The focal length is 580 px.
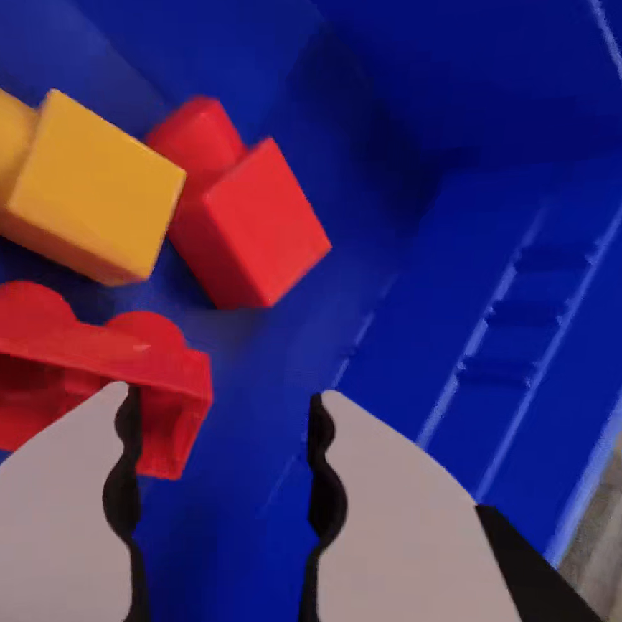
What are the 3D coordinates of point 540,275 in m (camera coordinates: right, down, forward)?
(0.075, -0.009, 0.218)

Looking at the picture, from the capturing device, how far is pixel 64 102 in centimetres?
14.1

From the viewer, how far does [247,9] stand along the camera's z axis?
0.214 meters

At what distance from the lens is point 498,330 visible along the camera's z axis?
0.699 ft

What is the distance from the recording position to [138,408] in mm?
129

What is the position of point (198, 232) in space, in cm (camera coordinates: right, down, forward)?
(-3.5, -2.1, 17.6)

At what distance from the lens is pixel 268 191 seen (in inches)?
7.08

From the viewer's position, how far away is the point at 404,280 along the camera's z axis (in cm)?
25.4

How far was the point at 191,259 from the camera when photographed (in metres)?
0.190

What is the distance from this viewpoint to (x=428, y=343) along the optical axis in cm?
22.4

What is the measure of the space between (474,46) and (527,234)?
6.5 centimetres

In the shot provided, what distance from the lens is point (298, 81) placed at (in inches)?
8.95

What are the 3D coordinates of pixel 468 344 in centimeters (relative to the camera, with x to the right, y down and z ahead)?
(5.2, 1.4, 21.4)
